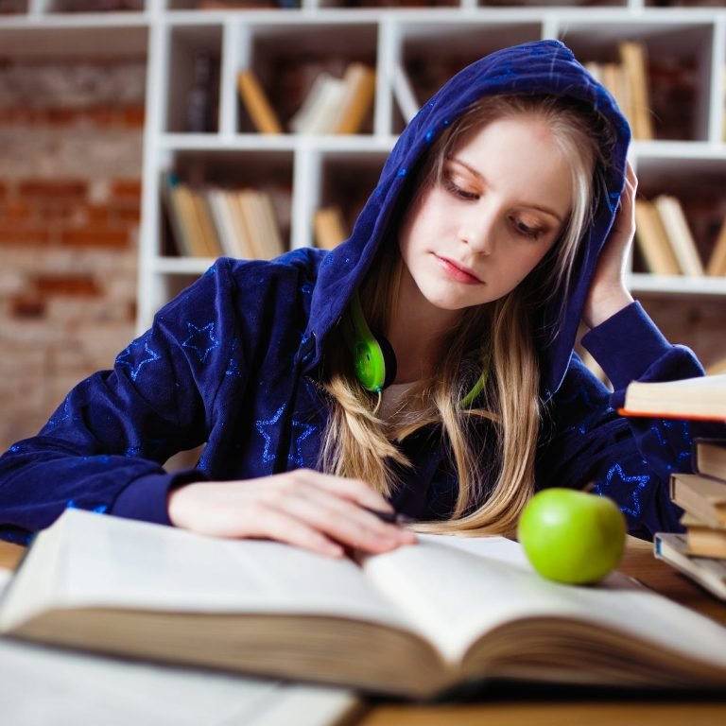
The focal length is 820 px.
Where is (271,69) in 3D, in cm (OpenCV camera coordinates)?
(-34, -111, 311)

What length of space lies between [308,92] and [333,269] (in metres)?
2.22

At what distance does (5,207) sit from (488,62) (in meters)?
2.71

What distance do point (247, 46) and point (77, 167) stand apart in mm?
908

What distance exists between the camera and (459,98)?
1.04 m

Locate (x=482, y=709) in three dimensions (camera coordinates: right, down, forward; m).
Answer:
(0.06, 0.19, 0.45)

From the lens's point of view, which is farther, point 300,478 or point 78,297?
point 78,297

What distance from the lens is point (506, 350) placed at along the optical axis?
4.10 feet

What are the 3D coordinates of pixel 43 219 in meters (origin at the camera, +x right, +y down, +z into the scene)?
(-1.26, -0.57, 3.25)

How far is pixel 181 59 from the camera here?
2.87 metres

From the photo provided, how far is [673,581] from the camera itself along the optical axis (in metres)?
0.78

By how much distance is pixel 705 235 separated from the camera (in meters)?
2.93

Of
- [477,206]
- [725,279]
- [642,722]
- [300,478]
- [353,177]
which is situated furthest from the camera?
[353,177]

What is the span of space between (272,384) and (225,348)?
9cm

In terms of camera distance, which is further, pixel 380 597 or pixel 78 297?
pixel 78 297

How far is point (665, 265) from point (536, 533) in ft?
6.98

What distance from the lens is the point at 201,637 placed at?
1.48 feet

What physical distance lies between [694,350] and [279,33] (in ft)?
5.99

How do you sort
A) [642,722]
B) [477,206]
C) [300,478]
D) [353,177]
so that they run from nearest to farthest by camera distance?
[642,722] → [300,478] → [477,206] → [353,177]

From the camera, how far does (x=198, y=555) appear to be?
57cm

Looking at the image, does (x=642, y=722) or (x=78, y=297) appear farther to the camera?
(x=78, y=297)

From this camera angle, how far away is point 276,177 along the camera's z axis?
3.14 metres

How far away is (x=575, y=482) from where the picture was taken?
4.11 ft
